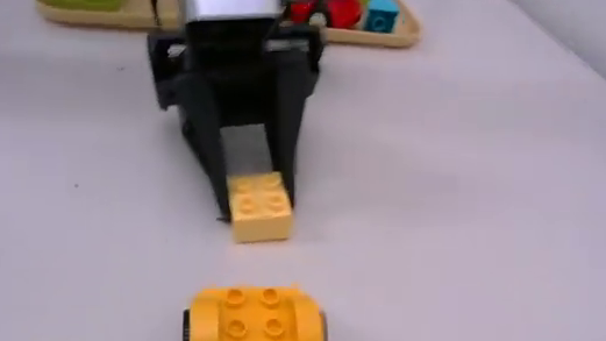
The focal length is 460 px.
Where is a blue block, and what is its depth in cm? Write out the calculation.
Pixel: (382, 8)
Edges: (367, 12), (396, 17)
Size in the image = √((396 - 367)² + (17 - 12)²) = 29 px
Actual size ≈ 2.9 cm
Depth = focal length · actual size / size in the image = 460 · 2.9 / 29 = 46.0 cm
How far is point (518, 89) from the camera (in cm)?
43.2
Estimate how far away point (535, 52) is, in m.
0.501
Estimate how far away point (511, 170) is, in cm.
33.7
